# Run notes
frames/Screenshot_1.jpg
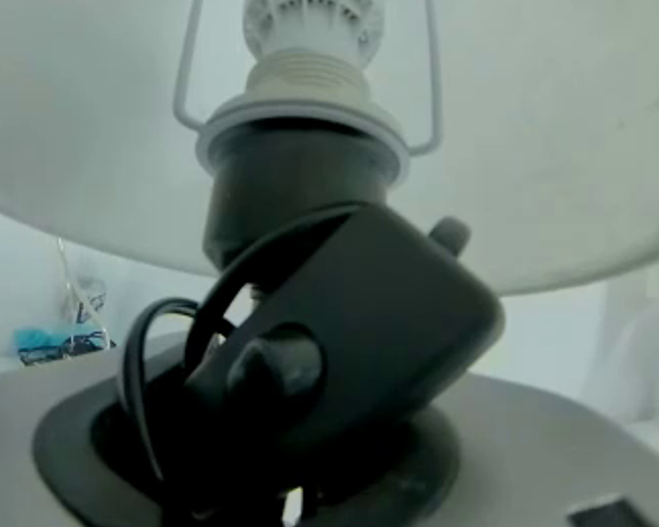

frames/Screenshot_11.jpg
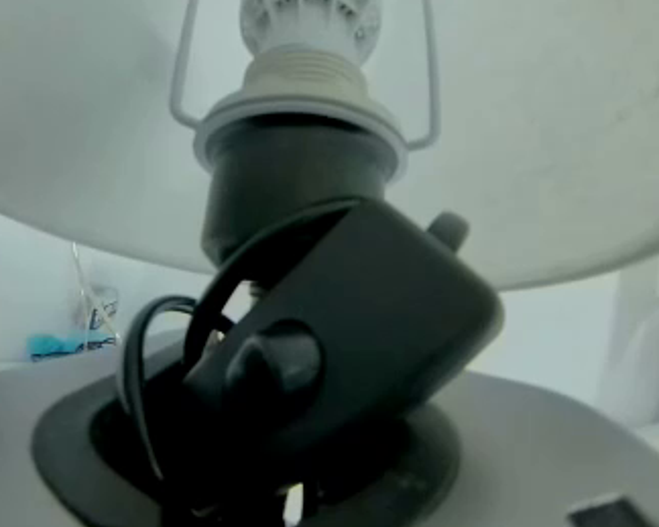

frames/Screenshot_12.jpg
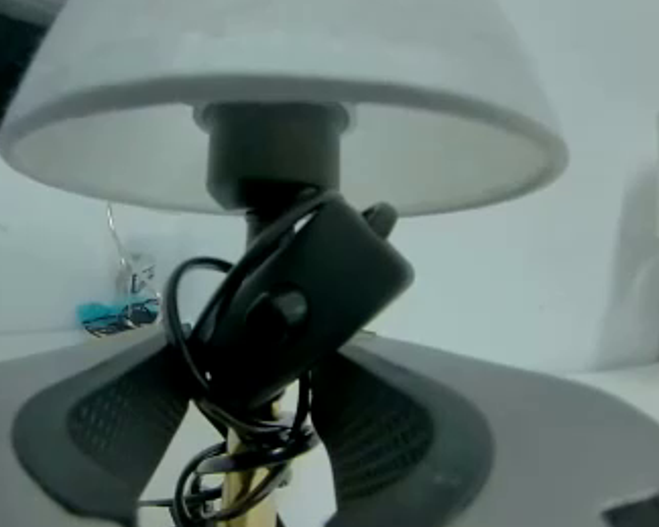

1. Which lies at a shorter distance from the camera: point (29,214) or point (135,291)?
point (29,214)
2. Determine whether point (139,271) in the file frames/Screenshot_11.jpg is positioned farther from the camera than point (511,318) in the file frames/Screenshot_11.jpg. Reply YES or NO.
YES
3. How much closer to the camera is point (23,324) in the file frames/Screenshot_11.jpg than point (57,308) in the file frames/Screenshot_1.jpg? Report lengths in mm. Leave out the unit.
80
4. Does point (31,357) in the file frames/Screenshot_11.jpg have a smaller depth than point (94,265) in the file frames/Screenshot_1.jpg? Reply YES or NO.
YES
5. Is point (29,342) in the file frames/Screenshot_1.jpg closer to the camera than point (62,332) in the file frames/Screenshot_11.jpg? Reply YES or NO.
YES
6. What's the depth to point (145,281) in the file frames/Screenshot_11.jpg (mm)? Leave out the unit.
645
